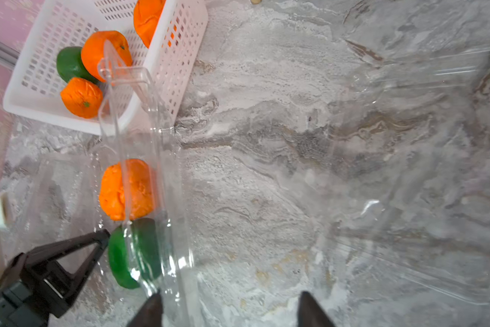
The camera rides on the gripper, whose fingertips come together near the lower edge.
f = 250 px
1. Sideways adjustment for the bright orange seen at 149,4? [cm]
left by 11.7
2. Along the gripper frame's vertical axis, how far is the bright orange seen at 149,4 from where the gripper points? [cm]
up by 11.8
3. Along the gripper's forward direction, how far do the fingertips have left to the bright orange seen at 149,4? [cm]
37.1
